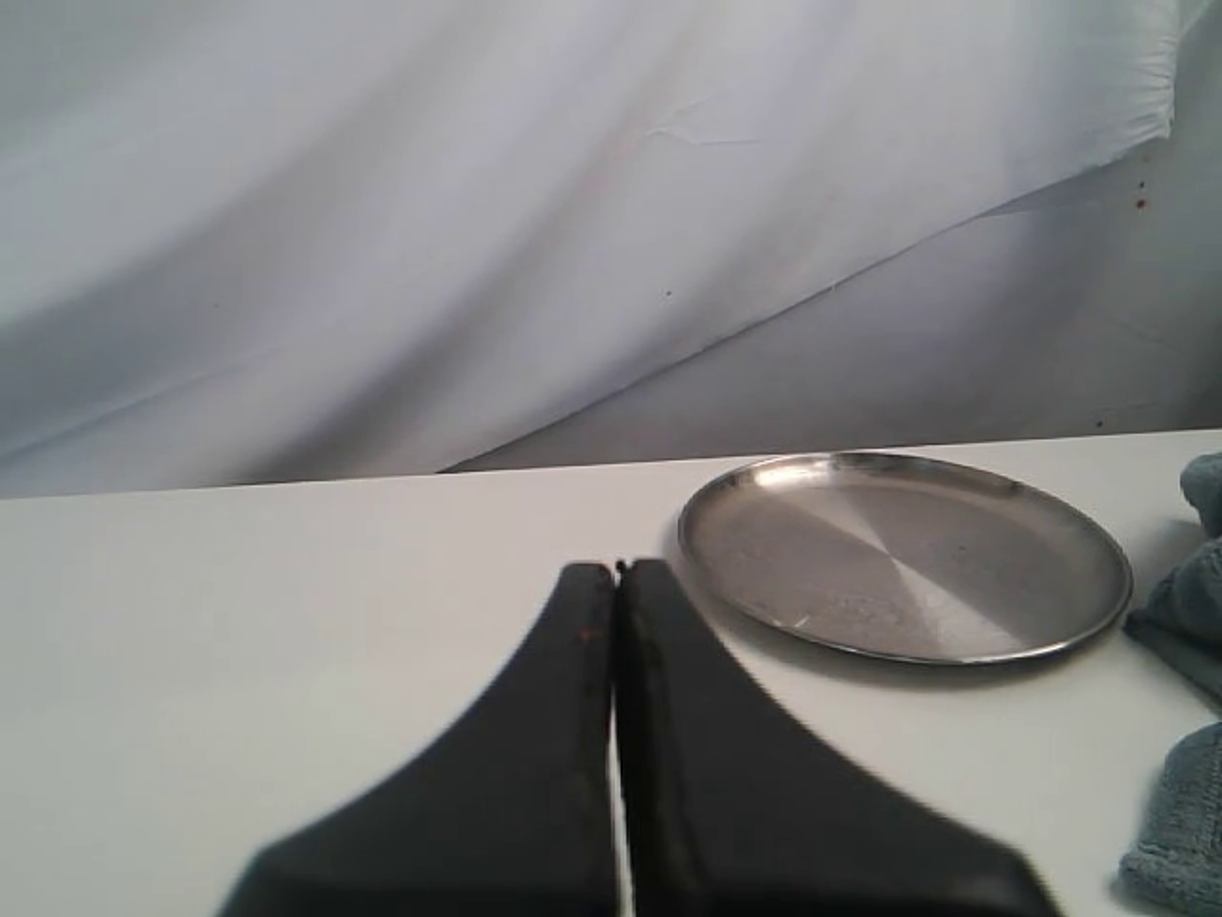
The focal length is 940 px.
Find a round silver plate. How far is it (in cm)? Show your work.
Position in the image: (898, 556)
Edges: (676, 520), (1128, 595)
Size in pixels = √((1128 - 676)² + (595 - 520)²) = 458 px
Actual size ≈ 19.6 cm
Depth = focal length · actual size / size in pixels = 940 · 19.6 / 458 = 40.2 cm
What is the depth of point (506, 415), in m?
0.733
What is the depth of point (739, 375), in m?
0.759
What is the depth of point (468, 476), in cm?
56.2
